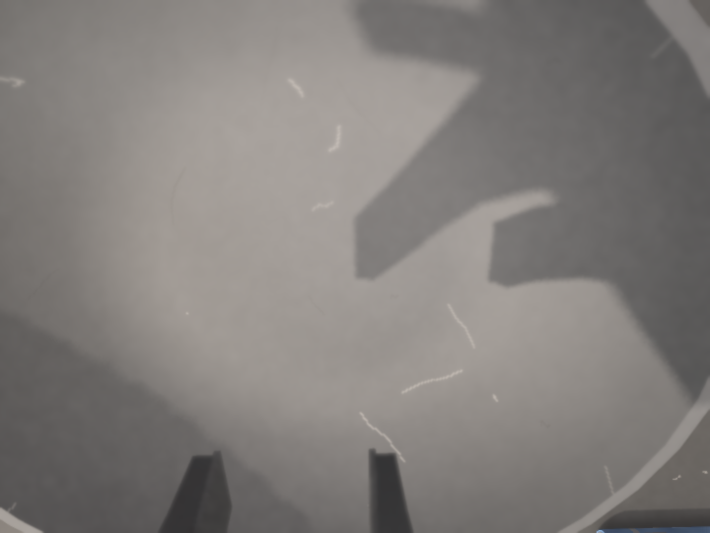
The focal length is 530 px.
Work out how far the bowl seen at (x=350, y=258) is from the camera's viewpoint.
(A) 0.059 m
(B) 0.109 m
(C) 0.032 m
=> B
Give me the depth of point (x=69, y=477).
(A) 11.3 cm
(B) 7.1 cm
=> A
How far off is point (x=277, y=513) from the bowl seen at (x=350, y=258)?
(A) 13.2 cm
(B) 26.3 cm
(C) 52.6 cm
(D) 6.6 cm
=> D
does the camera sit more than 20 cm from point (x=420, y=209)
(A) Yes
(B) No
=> B
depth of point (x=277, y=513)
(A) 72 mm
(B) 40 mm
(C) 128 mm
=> C
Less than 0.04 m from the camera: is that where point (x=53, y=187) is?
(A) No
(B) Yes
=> A
